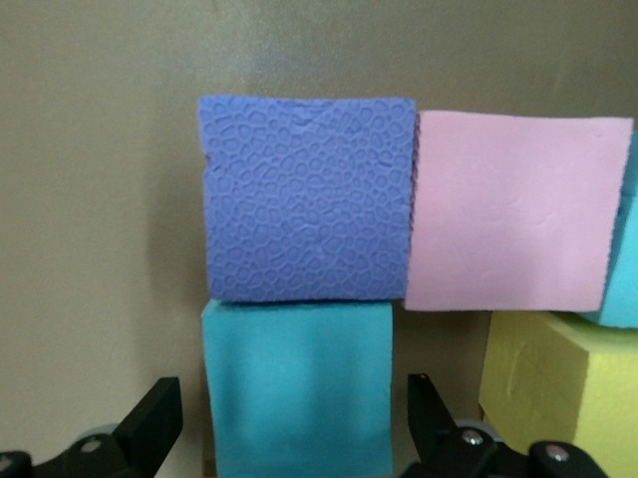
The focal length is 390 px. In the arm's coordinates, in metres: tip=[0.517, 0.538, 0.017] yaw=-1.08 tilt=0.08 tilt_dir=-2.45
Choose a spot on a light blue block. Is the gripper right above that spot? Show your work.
Light blue block: at (296, 384)
Where the gripper would land: (295, 380)
Error right in the image ≈ 0.002 m
Error up in the image ≈ 0.021 m
Image right, in the arm's axes = (cos(yaw), sin(yaw)) = (cos(-1.08), sin(-1.08)) = (0.471, -0.882)
Image up, in the arm's axes = (-sin(yaw), cos(yaw)) = (0.882, 0.471)
Move = error right · image right + error up · image up = 0.002 · (0.471, -0.882) + 0.021 · (0.882, 0.471) = (0.019, 0.008) m
Target = tip + move = (0.517, 0.538) + (0.019, 0.008) = (0.536, 0.546) m
Distance to move = √(0.019² + 0.008²) = 0.021 m
Lined up (within 0.02 m)? 0.021 ≥ 0.02, so no
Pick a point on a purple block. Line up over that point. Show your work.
Purple block: at (307, 197)
Where the gripper would land: (295, 380)
Error right in the image ≈ 0.007 m
Error up in the image ≈ 0.081 m
Image right, in the arm's axes = (cos(yaw), sin(yaw)) = (cos(-1.08), sin(-1.08)) = (0.471, -0.882)
Image up, in the arm's axes = (-sin(yaw), cos(yaw)) = (0.882, 0.471)
Move = error right · image right + error up · image up = 0.007 · (0.471, -0.882) + 0.081 · (0.882, 0.471) = (0.075, 0.032) m
Target = tip + move = (0.517, 0.538) + (0.075, 0.032) = (0.592, 0.570) m
Distance to move = √(0.075² + 0.032²) = 0.082 m
Lined up before the move (within 0.02 m)? 0.082 ≥ 0.02, so no
